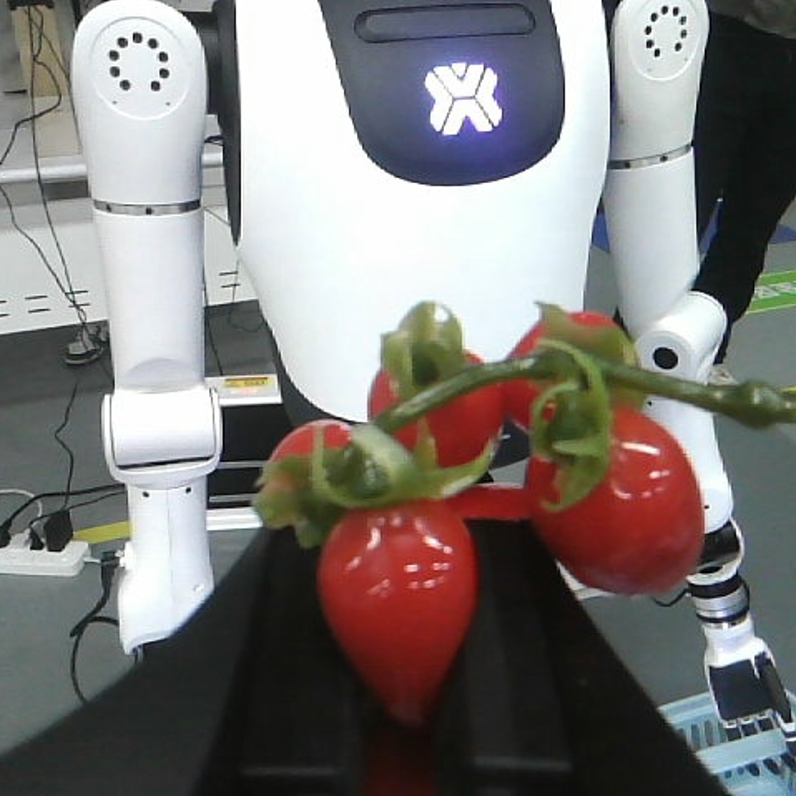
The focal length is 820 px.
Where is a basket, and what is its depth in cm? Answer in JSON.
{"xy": [737, 761], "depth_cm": 95.1}
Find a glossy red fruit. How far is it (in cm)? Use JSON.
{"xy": [396, 567], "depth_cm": 8.7}
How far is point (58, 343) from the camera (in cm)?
293.2
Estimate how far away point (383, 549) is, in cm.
8.8
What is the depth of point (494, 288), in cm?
63.6
